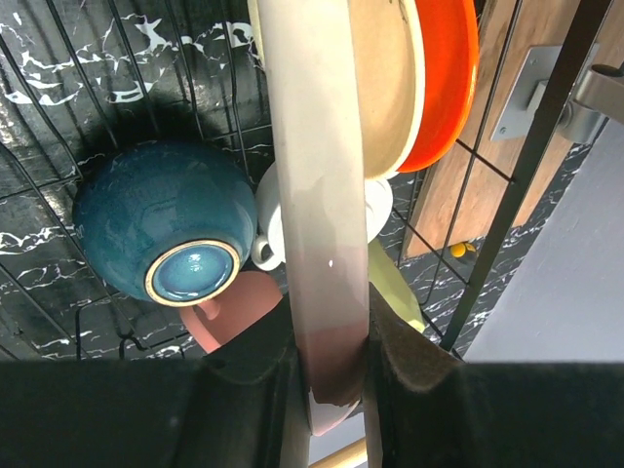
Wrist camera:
compared to the blue bowl near 166,207, the orange plate near 458,31 is more to the right in this shot.
Toward the blue bowl near 166,207, the orange plate near 458,31 must move in the image in this vertical direction: down.
